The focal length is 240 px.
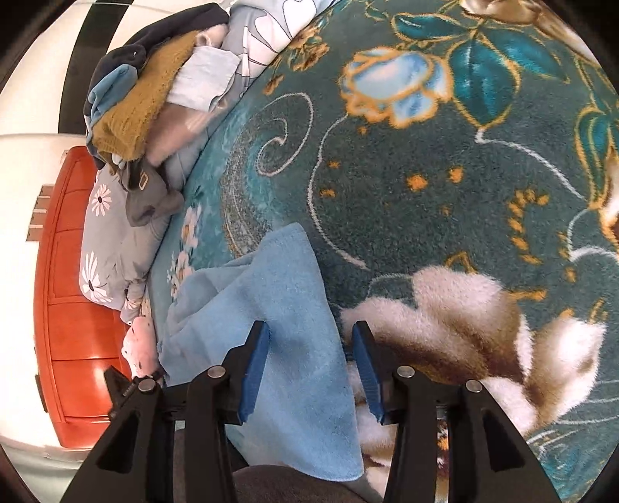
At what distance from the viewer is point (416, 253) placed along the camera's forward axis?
9.7 centimetres

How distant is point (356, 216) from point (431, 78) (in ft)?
0.29

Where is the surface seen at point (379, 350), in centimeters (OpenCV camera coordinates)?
(2.8, 3.4, 8.9)

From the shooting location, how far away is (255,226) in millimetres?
186

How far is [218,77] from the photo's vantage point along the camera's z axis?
18.5cm

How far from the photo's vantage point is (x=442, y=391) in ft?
0.22

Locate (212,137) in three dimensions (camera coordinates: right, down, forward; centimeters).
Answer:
(-13.1, -17.4, 26.8)

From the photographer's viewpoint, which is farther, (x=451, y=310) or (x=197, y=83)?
(x=197, y=83)

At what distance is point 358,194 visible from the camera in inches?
4.68

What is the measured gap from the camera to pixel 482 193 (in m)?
0.07

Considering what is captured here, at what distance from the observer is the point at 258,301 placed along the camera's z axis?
13.4 cm

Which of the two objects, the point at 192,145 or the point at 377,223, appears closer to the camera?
the point at 377,223

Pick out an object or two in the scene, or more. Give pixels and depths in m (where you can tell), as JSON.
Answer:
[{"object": "grey daisy-print pillow", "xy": [112, 247], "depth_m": 0.581}, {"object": "trousers", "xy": [286, 321], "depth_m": 0.123}, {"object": "orange headboard", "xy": [73, 294]}]

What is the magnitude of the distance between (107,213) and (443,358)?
99.3 cm

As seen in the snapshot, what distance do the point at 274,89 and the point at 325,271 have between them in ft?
0.59

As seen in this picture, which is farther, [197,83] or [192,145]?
[192,145]

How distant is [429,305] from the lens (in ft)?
0.30

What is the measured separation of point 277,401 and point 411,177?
14.0 cm
